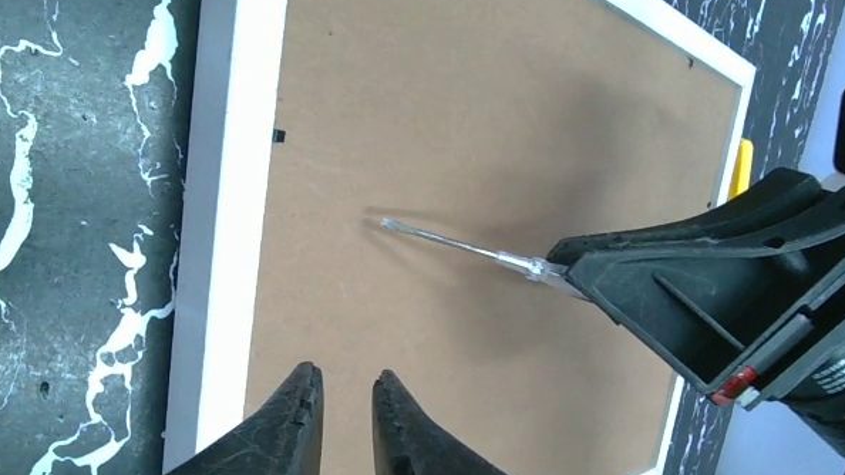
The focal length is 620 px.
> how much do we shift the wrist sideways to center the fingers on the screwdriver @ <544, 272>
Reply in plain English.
Seen from the wrist camera, the screwdriver @ <544, 272> is offset from the fingertips by 0.082 metres to the right.
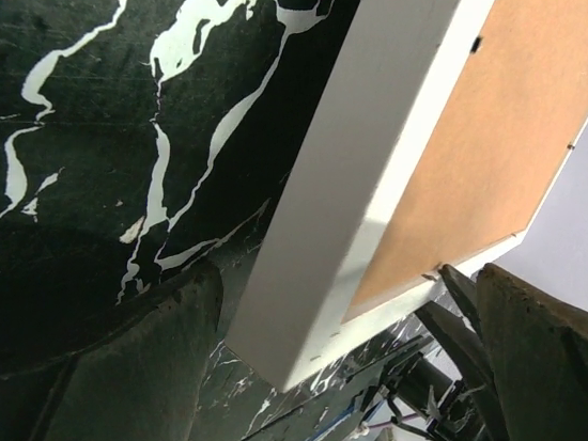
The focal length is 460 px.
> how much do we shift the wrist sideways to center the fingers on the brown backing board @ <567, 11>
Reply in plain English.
Seen from the wrist camera, the brown backing board @ <567, 11> is offset from the fingertips by 0.106 metres to the right.
